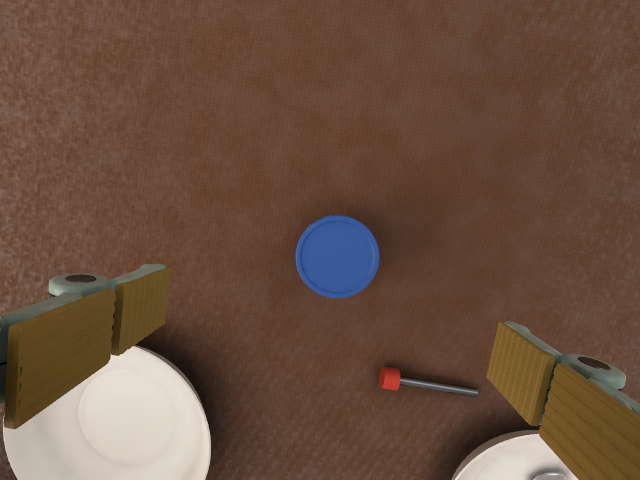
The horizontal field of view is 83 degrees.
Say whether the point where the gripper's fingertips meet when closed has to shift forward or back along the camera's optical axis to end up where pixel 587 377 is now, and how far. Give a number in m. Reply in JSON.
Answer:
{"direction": "back", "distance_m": 0.057}

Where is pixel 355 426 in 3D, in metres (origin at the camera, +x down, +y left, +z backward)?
(0.252, -0.048, -0.488)

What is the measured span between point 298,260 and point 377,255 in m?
0.08

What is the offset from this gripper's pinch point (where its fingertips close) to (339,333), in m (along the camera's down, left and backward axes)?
(0.078, -0.021, -0.277)

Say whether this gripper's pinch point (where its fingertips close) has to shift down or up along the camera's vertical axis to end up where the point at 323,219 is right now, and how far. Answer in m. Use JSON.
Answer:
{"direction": "up", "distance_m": 0.065}

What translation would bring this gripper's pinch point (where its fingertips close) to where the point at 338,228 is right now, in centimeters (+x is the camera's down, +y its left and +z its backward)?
(-5.6, -1.4, -18.2)

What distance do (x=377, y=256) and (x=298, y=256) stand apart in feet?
0.27

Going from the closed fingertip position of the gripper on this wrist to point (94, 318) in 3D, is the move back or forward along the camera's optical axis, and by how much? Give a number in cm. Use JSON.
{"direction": "back", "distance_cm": 6.1}

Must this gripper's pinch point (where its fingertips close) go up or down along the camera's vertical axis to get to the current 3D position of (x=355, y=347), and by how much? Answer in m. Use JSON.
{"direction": "down", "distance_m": 0.097}

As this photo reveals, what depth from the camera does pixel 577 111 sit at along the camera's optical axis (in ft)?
1.40

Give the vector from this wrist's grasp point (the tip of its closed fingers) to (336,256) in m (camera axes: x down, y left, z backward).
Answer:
(-0.027, -0.012, -0.186)

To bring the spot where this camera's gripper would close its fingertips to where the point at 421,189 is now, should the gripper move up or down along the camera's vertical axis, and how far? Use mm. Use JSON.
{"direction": "up", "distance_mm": 106}

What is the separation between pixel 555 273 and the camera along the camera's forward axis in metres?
0.45

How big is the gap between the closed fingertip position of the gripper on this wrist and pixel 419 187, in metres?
0.30

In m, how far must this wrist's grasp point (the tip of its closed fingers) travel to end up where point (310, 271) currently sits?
0.19

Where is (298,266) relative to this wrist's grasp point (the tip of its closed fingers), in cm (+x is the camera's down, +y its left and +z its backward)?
(-1.6, 2.8, -18.7)

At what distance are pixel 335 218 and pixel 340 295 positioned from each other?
0.08 meters

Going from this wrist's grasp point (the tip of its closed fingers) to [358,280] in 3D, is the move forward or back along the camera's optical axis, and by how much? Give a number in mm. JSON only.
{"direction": "forward", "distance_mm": 188}

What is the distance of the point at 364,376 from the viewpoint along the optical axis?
18.84 inches

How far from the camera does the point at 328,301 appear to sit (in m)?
0.47
